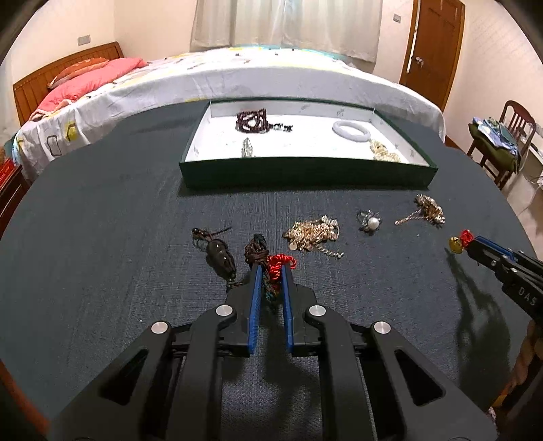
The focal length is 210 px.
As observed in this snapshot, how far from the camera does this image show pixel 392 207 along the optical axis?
0.21 m

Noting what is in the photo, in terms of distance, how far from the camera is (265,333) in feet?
0.41

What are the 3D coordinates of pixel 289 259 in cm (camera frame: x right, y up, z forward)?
(1.2, -2.6, 13.4)

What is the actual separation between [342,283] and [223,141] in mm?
241

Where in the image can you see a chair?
(492,150)

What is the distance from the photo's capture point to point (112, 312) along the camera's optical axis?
0.385ft

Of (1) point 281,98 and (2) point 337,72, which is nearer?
(1) point 281,98

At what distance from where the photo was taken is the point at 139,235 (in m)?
0.17

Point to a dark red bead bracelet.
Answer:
(253, 121)

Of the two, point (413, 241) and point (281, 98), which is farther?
point (281, 98)

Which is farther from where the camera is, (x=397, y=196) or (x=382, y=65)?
(x=382, y=65)

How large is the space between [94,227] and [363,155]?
1.182 feet

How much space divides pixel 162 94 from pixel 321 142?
0.49 m

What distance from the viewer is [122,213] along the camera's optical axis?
0.605ft

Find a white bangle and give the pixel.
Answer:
(351, 130)

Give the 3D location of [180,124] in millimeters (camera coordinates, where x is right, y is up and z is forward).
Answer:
(-172, 180, 339)

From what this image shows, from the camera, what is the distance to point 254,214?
0.19 m

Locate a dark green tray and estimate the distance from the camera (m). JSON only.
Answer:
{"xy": [305, 174], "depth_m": 0.211}

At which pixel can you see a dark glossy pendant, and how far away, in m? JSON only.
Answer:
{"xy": [221, 260], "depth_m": 0.147}

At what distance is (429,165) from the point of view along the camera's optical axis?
0.23m

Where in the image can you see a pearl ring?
[370, 222]

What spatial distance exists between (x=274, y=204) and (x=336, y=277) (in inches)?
3.56

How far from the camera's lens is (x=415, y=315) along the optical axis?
127mm
